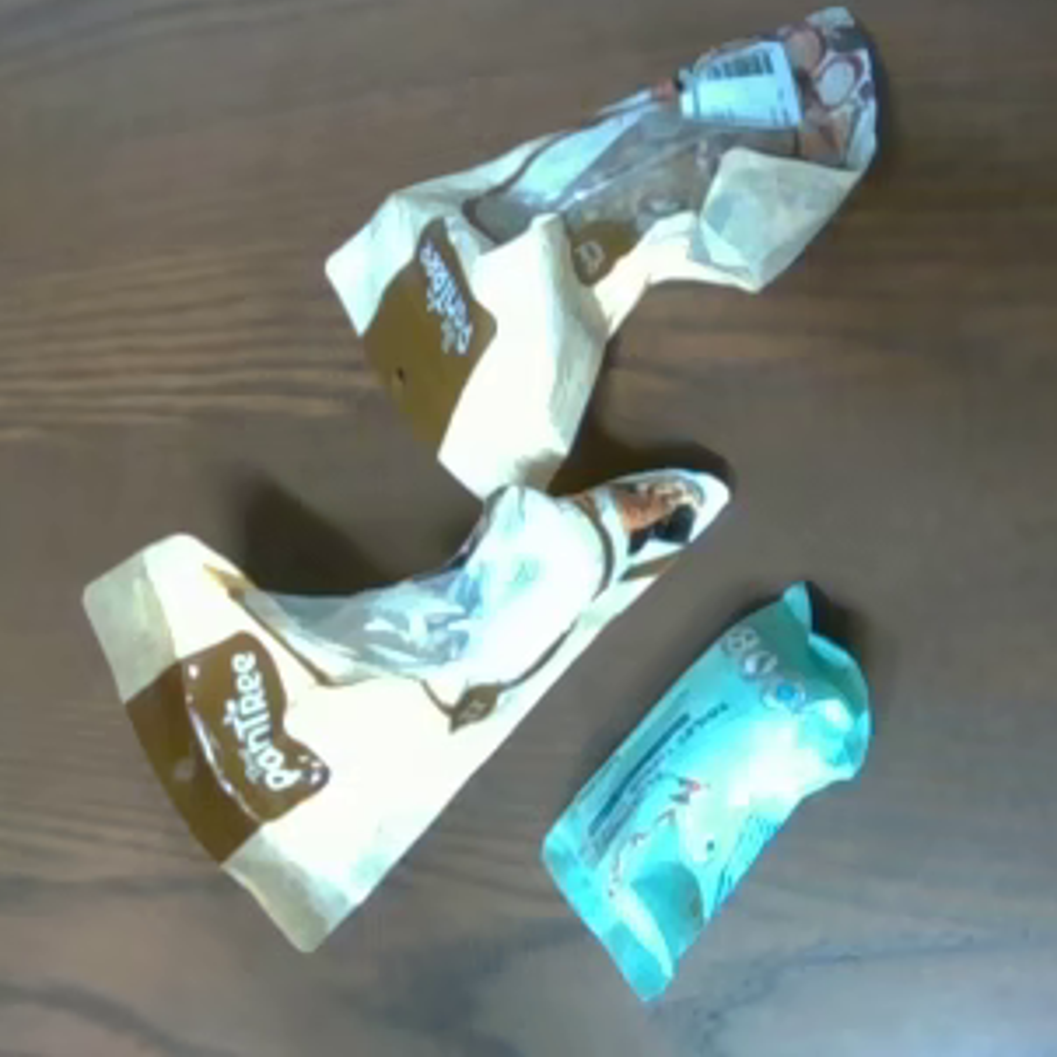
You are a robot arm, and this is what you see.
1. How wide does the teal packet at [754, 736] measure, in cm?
I'd put it at 5.2 cm.
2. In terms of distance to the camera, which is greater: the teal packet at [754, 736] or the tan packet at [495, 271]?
That's the tan packet.
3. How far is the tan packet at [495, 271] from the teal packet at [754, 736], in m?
It comes to 0.172 m.
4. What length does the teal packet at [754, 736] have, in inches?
Around 4.5 in long.
